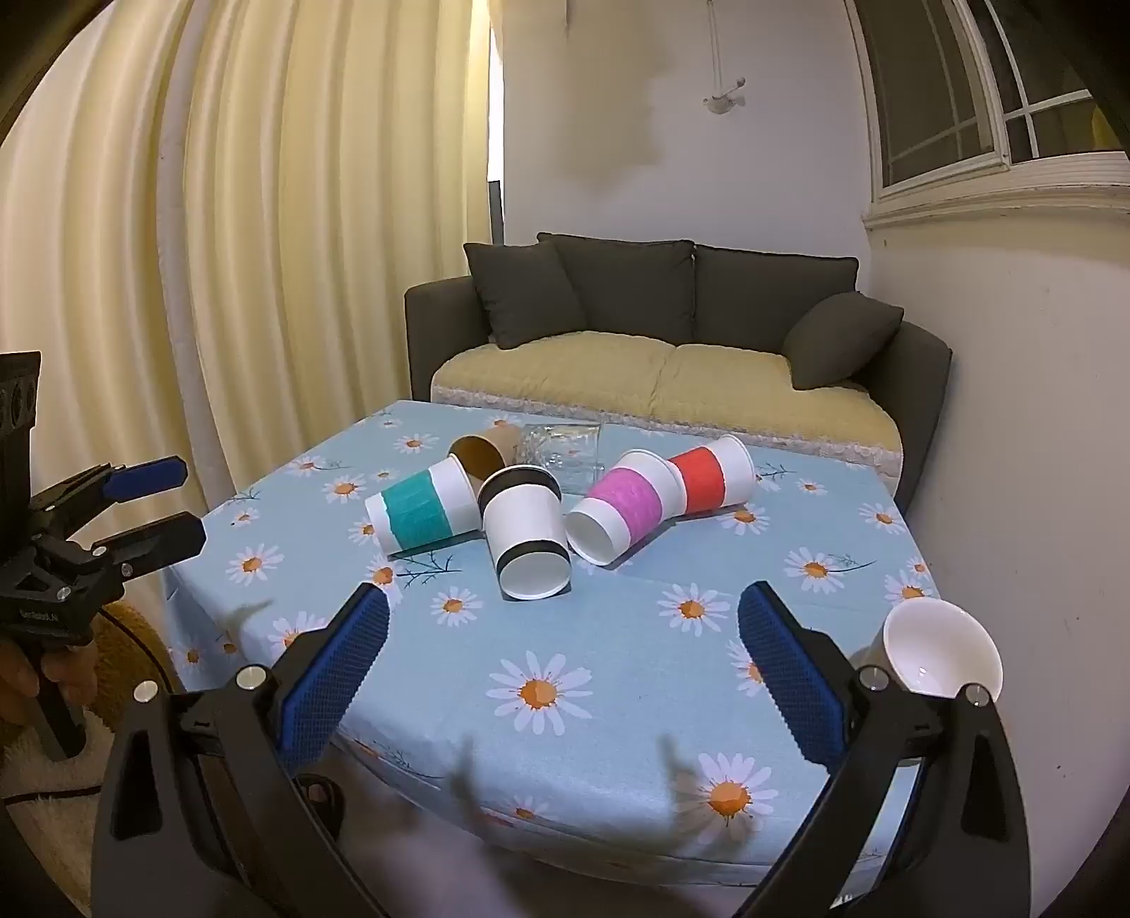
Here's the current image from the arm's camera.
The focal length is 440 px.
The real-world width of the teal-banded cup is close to 0.060 m.
